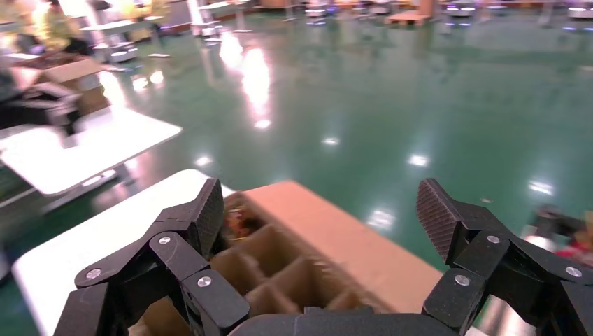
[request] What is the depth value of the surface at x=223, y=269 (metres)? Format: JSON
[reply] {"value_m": 0.49}
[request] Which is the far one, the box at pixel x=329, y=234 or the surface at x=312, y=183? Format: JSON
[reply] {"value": "surface at x=312, y=183"}
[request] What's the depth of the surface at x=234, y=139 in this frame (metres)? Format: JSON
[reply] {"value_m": 2.63}
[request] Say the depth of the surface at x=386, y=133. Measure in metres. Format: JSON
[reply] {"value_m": 2.53}
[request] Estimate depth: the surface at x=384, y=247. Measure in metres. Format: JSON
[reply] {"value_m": 0.51}
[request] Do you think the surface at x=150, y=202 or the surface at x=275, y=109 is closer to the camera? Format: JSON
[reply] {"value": "surface at x=150, y=202"}
